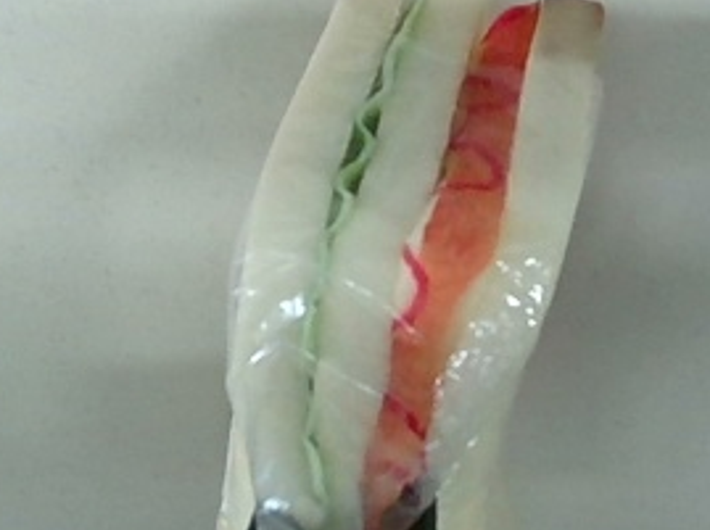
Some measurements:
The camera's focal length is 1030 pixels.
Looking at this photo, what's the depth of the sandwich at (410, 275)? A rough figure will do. 14 cm
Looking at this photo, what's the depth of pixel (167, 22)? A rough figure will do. 21 cm
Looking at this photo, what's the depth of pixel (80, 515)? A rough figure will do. 25 cm
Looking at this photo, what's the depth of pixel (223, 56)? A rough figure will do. 21 cm
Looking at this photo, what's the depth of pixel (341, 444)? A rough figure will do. 13 cm
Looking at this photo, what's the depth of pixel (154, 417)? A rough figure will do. 24 cm
